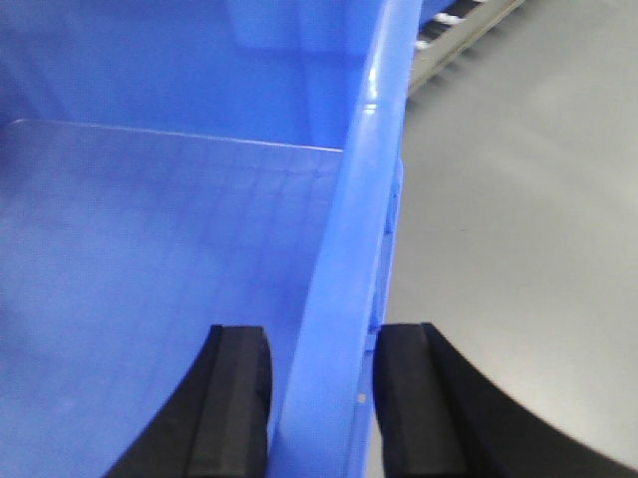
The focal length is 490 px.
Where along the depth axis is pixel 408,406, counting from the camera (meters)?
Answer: Looks like 0.085 meters.
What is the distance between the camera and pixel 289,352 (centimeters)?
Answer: 33.4 centimeters, roughly.
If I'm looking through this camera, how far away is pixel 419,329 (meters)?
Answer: Somewhere near 0.106 meters.
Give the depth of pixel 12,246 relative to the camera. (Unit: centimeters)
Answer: It's 32.7 centimeters away.
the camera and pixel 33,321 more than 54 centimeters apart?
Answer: no
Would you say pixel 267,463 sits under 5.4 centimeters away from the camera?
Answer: no
